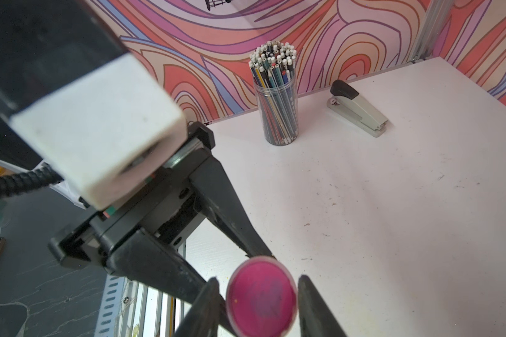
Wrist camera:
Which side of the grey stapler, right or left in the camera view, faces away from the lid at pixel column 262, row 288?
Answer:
Right
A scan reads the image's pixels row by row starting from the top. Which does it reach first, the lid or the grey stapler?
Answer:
The grey stapler
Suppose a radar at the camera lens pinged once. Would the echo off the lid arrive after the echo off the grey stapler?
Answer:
No
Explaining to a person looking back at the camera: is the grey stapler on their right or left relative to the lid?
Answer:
Left
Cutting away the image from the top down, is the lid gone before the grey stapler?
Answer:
No
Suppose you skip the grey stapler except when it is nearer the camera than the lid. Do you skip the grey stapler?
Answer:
Yes
